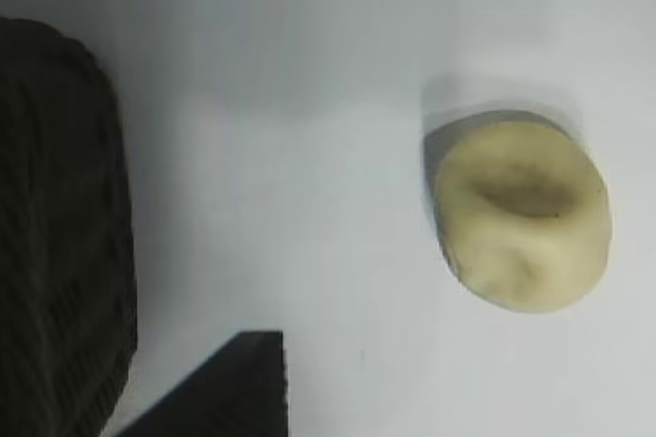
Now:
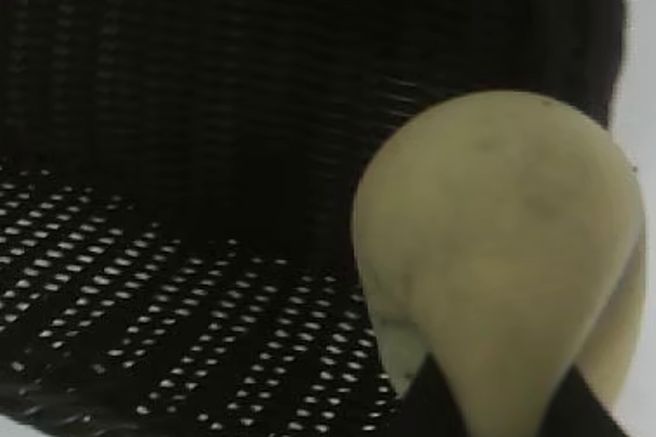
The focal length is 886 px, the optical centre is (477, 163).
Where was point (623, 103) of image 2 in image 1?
[191, 148]
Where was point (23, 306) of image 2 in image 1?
out of view
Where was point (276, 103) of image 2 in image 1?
out of view
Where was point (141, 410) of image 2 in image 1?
out of view
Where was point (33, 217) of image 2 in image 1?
out of view
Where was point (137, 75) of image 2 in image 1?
out of view
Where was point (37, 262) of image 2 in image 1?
out of view
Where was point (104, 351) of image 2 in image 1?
out of view
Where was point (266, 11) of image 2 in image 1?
out of view
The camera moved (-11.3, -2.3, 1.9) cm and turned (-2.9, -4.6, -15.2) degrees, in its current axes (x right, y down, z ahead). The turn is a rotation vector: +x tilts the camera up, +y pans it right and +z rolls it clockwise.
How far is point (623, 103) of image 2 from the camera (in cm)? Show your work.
In image 1: (191, 148)
Lens distortion: small
Without the rotation = (191, 148) rotated by (2.9, 4.6, 15.2) degrees = (285, 40)
Parallax in x = 285 − 623 = -338 px
Pixels from centre = 285 − 477 = -192 px
Depth = (focal length × move right − pixels from centre × move ahead) / parallax = (886 × (-11.3) − (-192) × 1.9) / (-338) = (-10011.8 − (-364.8)) / (-338) = -9647 / (-338) = 28.5 cm
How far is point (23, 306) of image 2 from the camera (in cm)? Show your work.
In image 1: out of view, so can't triangulate
Depth ≈ 28.9 cm
